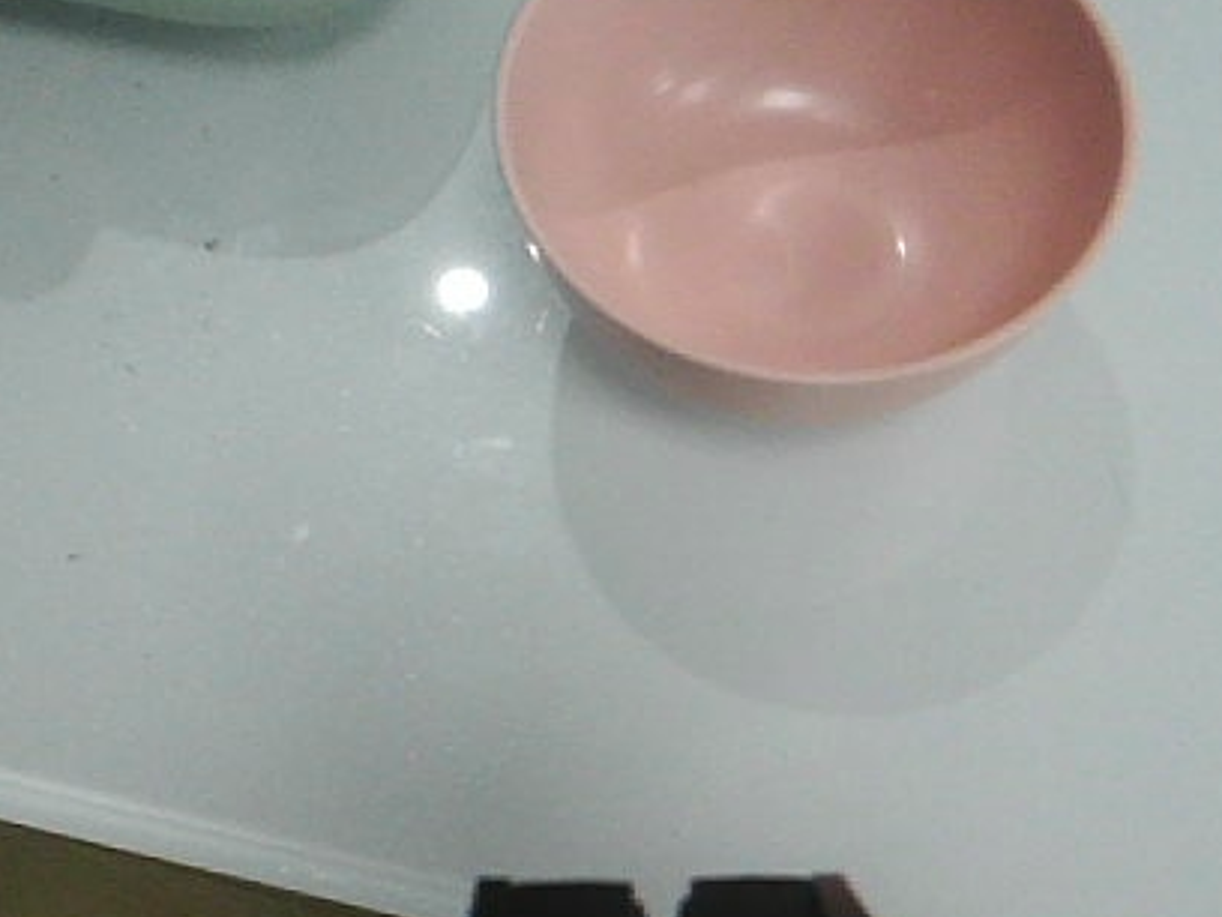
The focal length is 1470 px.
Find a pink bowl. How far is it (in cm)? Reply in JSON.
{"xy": [813, 145], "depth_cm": 36.2}
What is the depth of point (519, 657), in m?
0.326
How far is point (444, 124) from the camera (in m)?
0.385
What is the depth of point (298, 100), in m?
0.386
